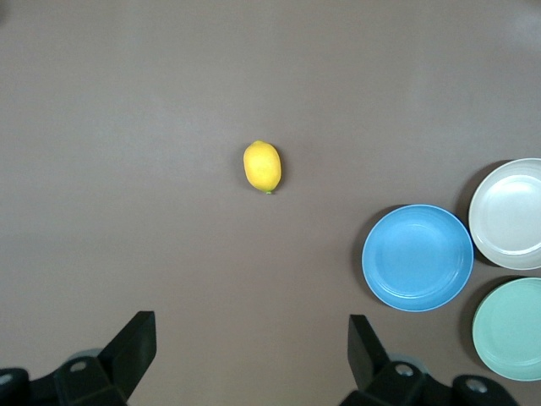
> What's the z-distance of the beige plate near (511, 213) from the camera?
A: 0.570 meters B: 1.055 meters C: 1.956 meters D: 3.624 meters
A
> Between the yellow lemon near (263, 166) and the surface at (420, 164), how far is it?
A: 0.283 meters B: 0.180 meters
A
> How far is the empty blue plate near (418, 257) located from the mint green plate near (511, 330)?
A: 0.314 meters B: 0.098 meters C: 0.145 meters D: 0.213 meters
D
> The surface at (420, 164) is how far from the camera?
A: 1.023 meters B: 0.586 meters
B
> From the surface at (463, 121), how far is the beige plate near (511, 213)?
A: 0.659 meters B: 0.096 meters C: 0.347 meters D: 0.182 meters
D
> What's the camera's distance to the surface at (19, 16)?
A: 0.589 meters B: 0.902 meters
A
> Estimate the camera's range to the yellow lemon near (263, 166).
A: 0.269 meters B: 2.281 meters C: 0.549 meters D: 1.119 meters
C
